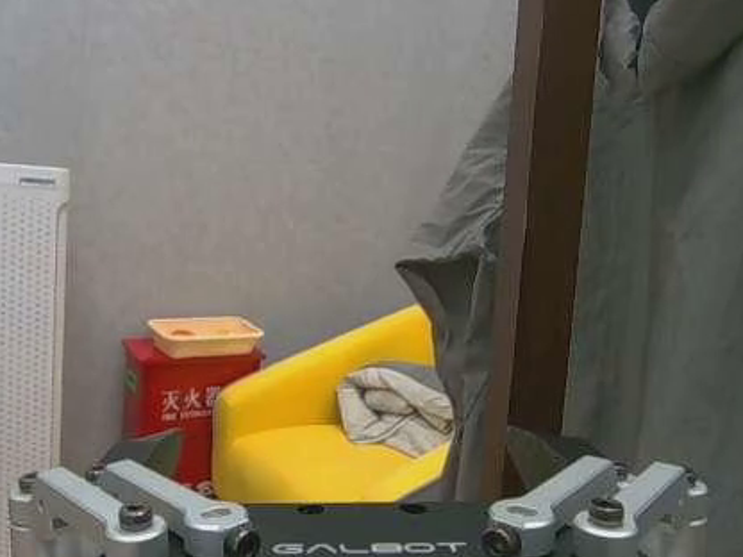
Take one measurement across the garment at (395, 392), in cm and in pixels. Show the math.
Actual size ≈ 23.7 cm
Edge pixels: (395, 363), (395, 448)
Size in the image = 448 − 363 = 85 px
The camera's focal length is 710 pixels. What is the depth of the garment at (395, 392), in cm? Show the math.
Distance = focal length × actual size ÷ size in the image = 710 × 23.7 ÷ 85 = 198.0 cm
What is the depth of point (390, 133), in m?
2.245
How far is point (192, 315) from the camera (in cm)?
202.9
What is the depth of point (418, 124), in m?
2.291
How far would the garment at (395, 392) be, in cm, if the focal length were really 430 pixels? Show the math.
Distance = focal length × actual size ÷ size in the image = 430 × 23.7 ÷ 85 = 119.9 cm
